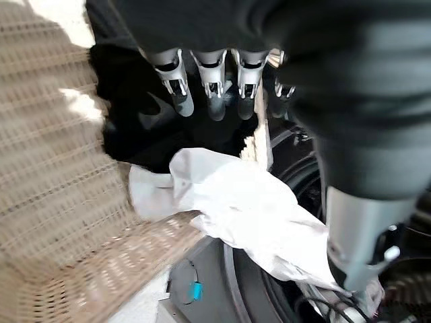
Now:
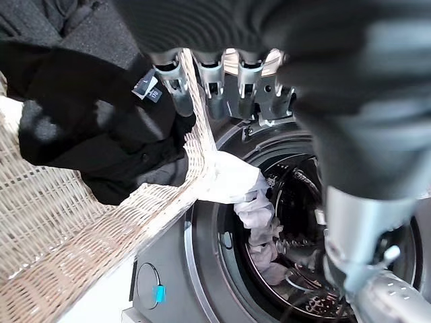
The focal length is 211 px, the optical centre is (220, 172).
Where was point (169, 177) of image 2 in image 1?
hidden
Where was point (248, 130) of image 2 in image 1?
[301, 135]
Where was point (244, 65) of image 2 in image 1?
on the gripper
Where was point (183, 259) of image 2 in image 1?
[222, 260]
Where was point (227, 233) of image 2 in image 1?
hidden
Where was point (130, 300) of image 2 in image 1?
[167, 292]
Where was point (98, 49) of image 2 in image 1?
hidden
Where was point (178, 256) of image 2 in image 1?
[217, 256]
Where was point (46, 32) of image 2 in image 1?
hidden
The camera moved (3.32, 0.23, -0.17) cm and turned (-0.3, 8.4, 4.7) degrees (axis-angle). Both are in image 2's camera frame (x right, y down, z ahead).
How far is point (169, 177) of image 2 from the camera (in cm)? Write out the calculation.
Match in image 1: hidden, so can't triangulate
Estimated depth ≈ 29.1 cm
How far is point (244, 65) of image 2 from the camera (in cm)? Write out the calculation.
Match in image 1: it moves with the camera, so can't triangulate
Estimated depth ≈ 13.0 cm
